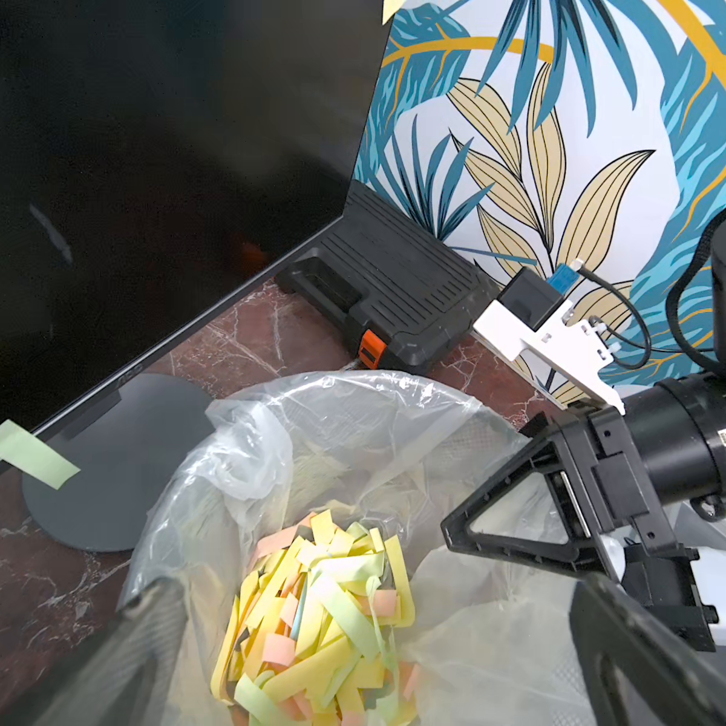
Test item: indicate whether the green sticky note seen at (26,454) is located left or right of the gripper.

left

What's the distance from my viewpoint to the green sticky note seen at (26,454)? Measure in cm.

around 27.0 centimeters

